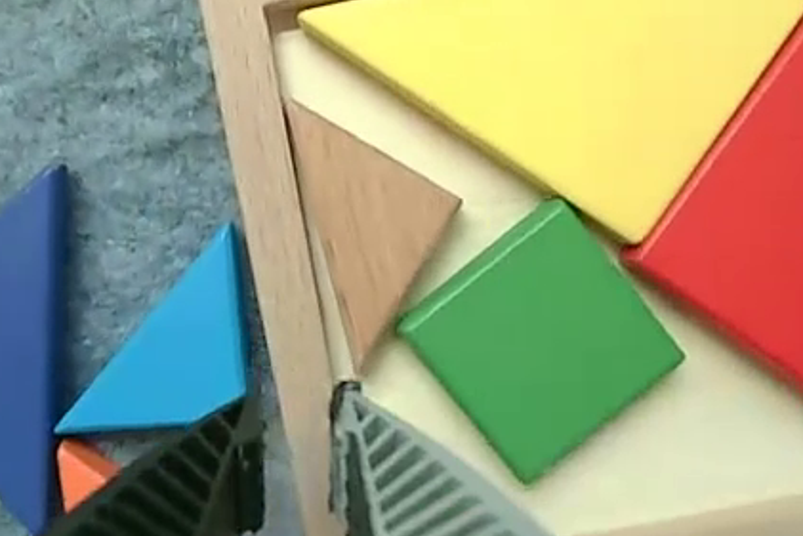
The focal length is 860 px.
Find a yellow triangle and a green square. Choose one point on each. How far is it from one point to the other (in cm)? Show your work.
Yellow triangle: at (597, 69), depth ≈ 14.2 cm
Green square: at (538, 336), depth ≈ 14.6 cm
Difference across the image ≈ 4.5 cm
Depth difference = 14.6 − 14.2 = 0.4 cm
Total distance = √(difference across the image² + depth difference²) = √(4.5² + 0.4²) = 4.5 cm
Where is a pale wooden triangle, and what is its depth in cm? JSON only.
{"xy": [380, 218], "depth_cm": 14.6}
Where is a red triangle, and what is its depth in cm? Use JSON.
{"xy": [788, 237], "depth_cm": 14.3}
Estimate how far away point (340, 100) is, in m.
0.15
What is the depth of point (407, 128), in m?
0.15
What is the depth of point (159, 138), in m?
0.15
